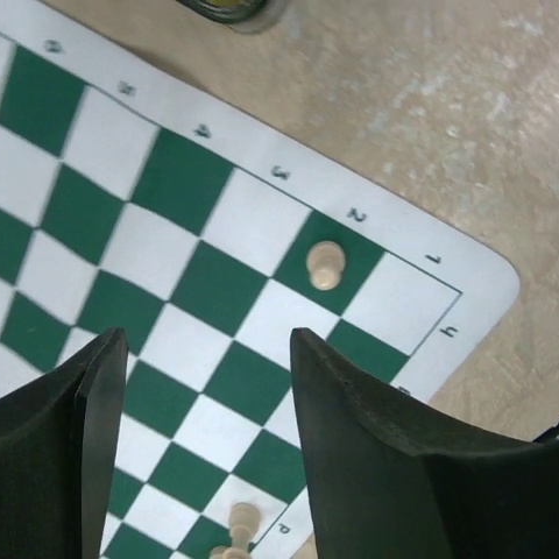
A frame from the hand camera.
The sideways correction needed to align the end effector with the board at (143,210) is 3.0cm left.
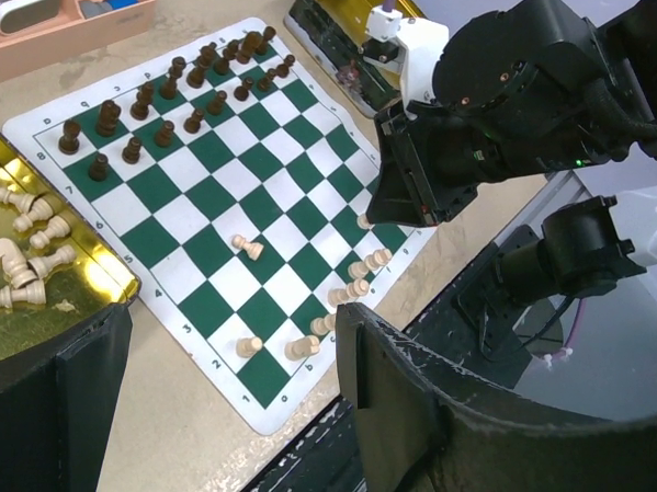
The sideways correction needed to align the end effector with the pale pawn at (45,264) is 14.8cm left.
